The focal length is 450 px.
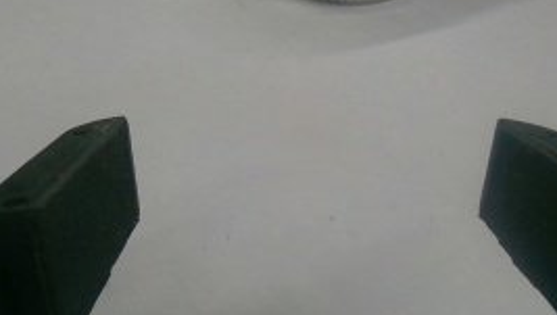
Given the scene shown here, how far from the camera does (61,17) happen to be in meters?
0.267

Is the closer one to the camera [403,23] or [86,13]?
[86,13]

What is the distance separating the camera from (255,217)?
0.177 m

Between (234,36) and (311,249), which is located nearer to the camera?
(311,249)

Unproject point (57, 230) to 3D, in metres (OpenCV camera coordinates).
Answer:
(-0.034, 0.011, 0.071)

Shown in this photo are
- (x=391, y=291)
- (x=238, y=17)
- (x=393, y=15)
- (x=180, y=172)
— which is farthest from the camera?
(x=393, y=15)

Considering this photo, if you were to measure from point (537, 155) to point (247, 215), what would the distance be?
0.113 meters

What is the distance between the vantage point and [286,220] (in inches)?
7.02

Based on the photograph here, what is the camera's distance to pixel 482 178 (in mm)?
209

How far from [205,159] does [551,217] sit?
0.464 ft

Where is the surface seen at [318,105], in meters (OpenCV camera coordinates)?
(0.021, -0.027, 0.235)

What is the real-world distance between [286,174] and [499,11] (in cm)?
25.3

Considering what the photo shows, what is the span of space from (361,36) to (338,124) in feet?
0.307

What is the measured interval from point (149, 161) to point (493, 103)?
190 mm

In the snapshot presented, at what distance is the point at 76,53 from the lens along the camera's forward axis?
0.800 feet

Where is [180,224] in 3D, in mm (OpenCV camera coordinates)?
(-37, 25, 171)

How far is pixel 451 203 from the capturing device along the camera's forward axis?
195 millimetres

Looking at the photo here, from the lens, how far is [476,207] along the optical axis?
195 mm

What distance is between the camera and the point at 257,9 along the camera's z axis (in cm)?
30.2

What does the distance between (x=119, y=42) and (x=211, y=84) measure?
6.2 centimetres

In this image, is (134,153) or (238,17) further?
(238,17)

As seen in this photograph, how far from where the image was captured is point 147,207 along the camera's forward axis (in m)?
0.175

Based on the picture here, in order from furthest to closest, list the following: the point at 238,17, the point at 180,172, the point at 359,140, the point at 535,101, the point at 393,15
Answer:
the point at 393,15
the point at 238,17
the point at 535,101
the point at 359,140
the point at 180,172
